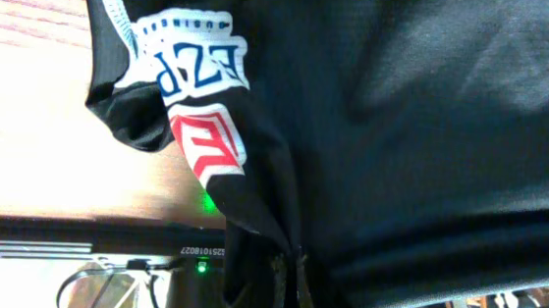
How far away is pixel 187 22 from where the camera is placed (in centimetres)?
11.4

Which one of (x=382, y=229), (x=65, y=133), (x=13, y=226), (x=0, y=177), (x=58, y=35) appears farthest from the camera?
(x=13, y=226)

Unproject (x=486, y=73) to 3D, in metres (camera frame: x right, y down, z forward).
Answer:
(0.100, -0.038, 0.143)

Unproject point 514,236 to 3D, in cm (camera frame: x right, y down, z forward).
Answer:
(13.3, 4.6, 17.0)

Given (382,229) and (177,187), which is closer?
(382,229)

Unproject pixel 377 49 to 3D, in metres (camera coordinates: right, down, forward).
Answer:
(0.044, -0.044, 0.132)

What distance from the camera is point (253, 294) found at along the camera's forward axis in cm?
6.4

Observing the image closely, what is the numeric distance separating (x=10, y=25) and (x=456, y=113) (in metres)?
0.204

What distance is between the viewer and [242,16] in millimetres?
123

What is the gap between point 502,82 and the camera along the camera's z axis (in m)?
0.146

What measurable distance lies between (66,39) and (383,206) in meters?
0.167

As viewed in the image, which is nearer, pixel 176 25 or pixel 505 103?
pixel 176 25

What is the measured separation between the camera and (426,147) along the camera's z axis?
16.1 centimetres

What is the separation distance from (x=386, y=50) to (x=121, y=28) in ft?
0.357

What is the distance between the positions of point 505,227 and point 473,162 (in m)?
0.043

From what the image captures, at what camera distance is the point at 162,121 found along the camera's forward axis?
155 millimetres

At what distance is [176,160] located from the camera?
218 millimetres

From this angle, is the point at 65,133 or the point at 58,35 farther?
the point at 65,133

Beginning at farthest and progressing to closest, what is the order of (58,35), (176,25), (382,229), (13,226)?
(13,226)
(382,229)
(58,35)
(176,25)

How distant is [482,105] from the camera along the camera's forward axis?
0.153 meters

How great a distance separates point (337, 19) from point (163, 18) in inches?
2.55

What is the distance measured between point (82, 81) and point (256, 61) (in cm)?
9.0

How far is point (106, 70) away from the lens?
147mm
